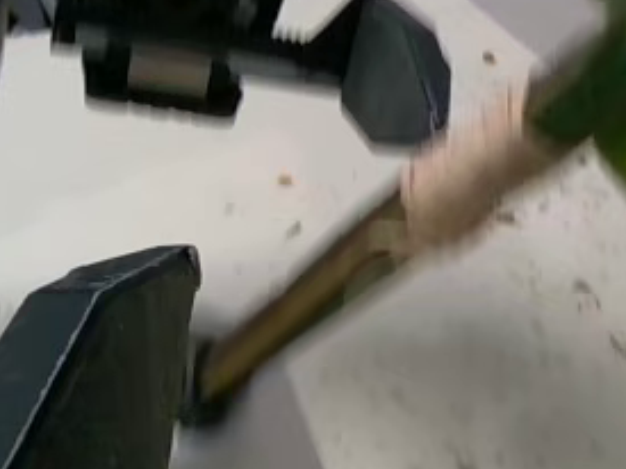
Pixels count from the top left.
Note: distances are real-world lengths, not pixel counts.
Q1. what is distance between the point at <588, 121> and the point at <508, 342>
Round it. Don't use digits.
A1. twenty-six centimetres

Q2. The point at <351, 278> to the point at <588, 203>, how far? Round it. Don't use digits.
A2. thirty-one centimetres

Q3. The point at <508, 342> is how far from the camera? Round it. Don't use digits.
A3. thirty-seven centimetres

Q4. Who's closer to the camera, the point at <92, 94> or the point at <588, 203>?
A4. the point at <92, 94>

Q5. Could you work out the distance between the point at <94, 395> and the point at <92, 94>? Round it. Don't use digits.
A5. fifteen centimetres

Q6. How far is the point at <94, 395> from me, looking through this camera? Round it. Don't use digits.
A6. seven centimetres

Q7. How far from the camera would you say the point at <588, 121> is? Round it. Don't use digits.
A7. twelve centimetres

